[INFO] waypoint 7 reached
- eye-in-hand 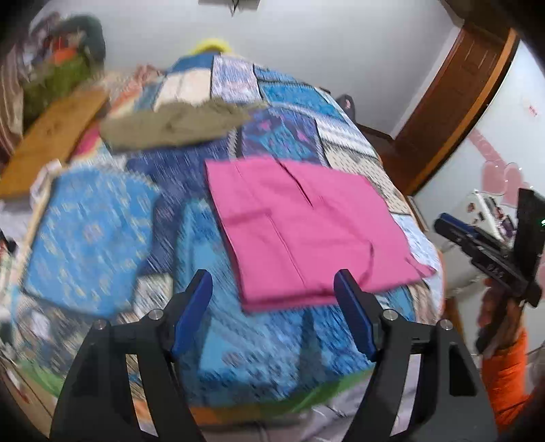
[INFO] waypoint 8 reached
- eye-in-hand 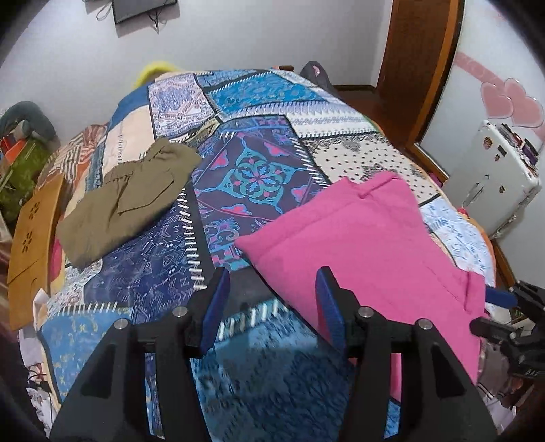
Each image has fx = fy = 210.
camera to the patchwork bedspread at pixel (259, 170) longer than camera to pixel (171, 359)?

yes

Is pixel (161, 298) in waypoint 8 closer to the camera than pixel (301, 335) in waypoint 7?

no

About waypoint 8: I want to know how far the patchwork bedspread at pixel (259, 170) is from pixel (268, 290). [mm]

about 194 mm

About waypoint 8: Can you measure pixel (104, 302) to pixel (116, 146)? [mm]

about 432 mm

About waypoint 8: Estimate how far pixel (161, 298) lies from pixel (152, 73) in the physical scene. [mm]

about 1499 mm

